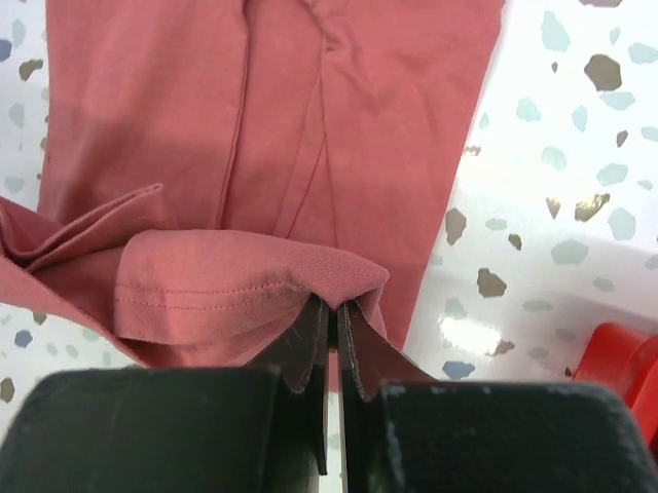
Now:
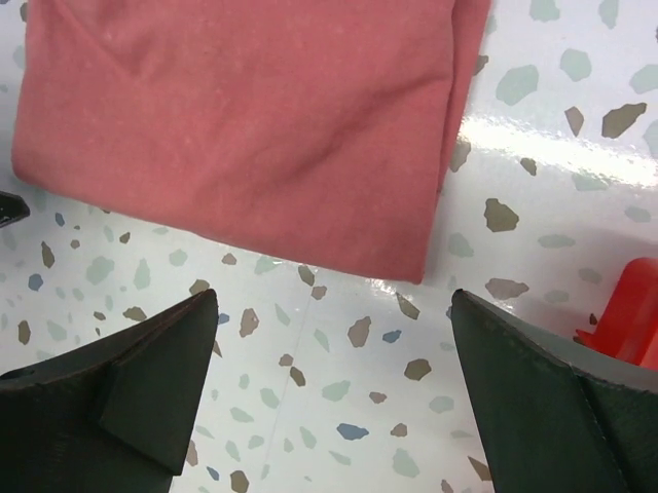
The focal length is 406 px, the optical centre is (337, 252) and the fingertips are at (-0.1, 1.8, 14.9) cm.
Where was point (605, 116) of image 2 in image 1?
[577, 203]
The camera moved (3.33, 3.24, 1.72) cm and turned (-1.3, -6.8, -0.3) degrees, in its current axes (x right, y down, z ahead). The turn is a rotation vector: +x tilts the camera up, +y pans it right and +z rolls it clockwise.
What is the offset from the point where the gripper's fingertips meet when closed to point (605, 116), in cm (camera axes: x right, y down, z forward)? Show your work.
In image 1: (577, 203)
Lens distortion: small
With the camera's turn undone = (577, 203) rotated by (1.3, 6.8, 0.3) degrees = (649, 191)
Shift in y = 191 - 116 = 75 px
Pixels from centre = 191 - 252 = -61 px
Depth = (focal length * move down - pixels from centre * move ahead) / shift = (406 * 3.24 - (-61) * 1.72) / 75 = (1315.44 - (-104.92)) / 75 = 1420.36 / 75 = 18.9 cm
Right of the camera: about 12.7 cm
Down from the camera: about -6.5 cm
From the fingertips = (right, down, depth) - fingertips = (12.7, -6.5, 18.9) - (-0.1, 1.8, 14.9) = (12.8, -8.3, 4.0) cm
Would closing now pinch that exact spot? no
